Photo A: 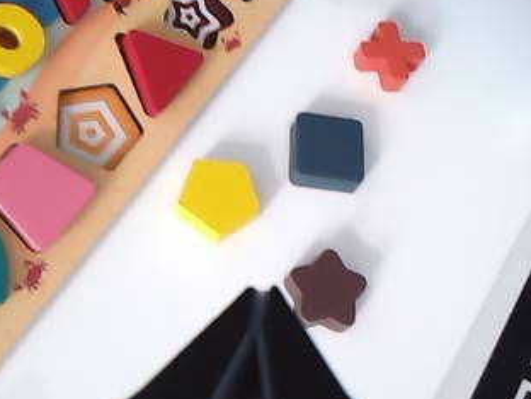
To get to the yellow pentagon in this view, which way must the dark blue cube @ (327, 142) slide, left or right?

Left

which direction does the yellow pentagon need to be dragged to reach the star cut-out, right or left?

Right

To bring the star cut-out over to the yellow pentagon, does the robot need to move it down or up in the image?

Up

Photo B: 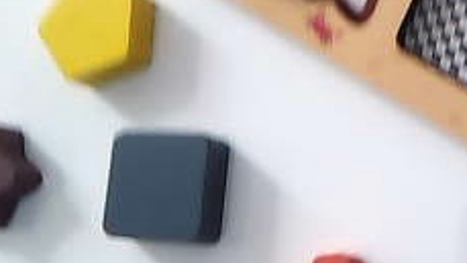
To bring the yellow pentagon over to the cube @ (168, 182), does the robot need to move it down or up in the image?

Down

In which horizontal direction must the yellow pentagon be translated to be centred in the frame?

Right

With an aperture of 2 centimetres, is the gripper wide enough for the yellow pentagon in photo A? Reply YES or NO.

NO

